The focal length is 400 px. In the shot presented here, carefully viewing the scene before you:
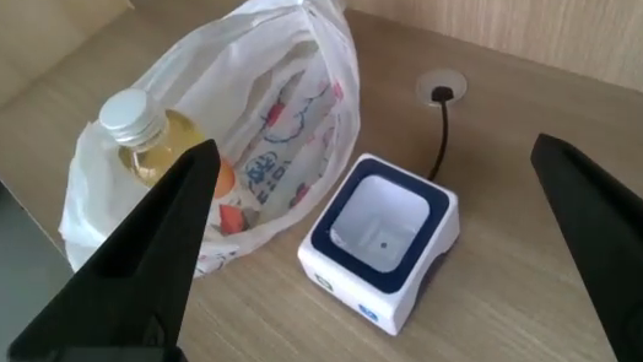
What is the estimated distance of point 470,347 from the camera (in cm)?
32.6

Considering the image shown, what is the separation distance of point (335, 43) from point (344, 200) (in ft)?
0.628

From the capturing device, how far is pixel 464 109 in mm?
474

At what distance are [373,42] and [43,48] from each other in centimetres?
54.8

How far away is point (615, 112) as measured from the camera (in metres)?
0.418

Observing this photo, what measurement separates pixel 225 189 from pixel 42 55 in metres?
0.542

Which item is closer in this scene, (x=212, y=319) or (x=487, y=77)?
(x=212, y=319)

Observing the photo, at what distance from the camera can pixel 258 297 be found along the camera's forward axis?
388mm

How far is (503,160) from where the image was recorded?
16.73 inches

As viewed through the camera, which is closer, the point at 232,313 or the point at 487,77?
the point at 232,313

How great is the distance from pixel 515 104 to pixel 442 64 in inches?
4.40

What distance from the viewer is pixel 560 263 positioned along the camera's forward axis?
1.150ft

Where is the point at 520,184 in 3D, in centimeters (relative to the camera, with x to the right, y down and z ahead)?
(20.6, 0.4, 40.4)

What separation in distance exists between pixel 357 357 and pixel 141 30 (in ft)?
2.184

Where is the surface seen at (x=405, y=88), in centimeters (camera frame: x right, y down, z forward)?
(10.9, -11.9, 50.9)

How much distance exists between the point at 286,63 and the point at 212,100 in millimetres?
113

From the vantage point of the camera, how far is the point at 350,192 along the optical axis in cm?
35.7

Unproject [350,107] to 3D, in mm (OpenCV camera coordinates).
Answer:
(33, -84, 454)

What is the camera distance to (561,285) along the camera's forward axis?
339mm

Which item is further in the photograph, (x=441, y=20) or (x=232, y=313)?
(x=441, y=20)

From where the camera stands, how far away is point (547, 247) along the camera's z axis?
362 mm
